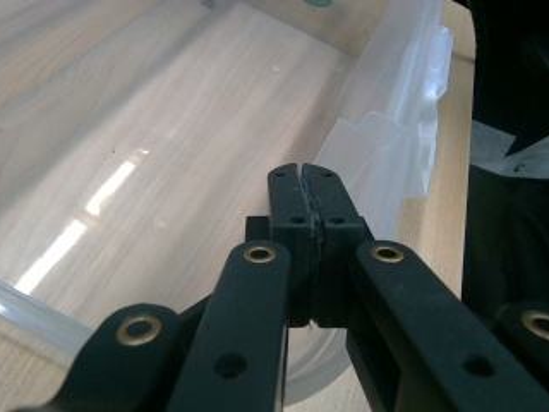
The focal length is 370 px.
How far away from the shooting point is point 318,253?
3.50 inches

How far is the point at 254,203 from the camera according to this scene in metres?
0.213

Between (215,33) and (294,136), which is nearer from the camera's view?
(294,136)

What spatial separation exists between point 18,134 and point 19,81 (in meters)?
0.042

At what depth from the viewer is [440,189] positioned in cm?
26.5

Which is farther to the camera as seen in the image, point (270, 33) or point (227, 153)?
point (270, 33)

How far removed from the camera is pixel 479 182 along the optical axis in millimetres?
361

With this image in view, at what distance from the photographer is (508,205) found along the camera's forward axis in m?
0.314

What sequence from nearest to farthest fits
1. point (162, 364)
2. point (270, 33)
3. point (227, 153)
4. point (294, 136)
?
point (162, 364), point (227, 153), point (294, 136), point (270, 33)

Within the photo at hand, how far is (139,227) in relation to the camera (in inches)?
7.28

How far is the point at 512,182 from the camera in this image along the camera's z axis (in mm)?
344

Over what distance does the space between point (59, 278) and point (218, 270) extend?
0.232 feet

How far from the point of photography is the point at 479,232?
11.97 inches

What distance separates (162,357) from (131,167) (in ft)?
0.546

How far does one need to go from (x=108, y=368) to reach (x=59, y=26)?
0.897ft

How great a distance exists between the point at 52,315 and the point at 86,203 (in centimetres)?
5.6

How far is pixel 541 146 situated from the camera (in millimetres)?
358

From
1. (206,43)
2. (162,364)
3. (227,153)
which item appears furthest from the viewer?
(206,43)

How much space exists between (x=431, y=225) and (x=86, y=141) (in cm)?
21.6

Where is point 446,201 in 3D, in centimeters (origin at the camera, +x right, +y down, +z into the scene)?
(12.1, -0.3, 26.0)

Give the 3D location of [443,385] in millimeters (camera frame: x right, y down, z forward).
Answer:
(22, 23, 48)

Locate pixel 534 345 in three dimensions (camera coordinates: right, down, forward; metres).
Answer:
(0.039, 0.021, 0.056)

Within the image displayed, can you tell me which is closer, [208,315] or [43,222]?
[208,315]
